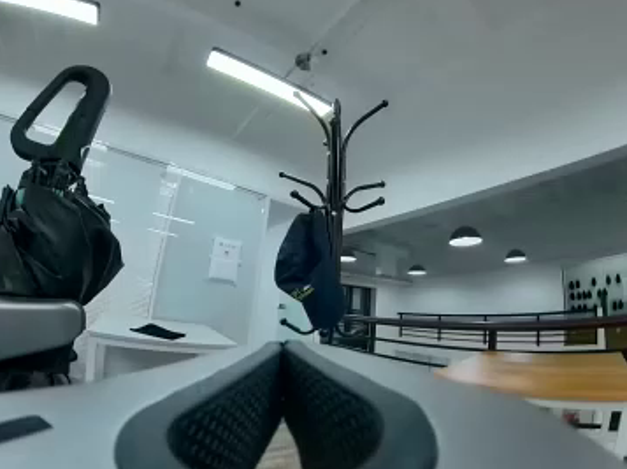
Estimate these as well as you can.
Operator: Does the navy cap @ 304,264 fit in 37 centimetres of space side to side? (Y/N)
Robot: Y
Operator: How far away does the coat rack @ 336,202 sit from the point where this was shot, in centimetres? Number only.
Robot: 74.9
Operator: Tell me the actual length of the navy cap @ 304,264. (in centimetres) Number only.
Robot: 28.5
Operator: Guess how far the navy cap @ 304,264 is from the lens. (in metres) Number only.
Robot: 0.653
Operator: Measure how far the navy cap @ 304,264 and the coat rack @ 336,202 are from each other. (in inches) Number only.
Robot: 8.2
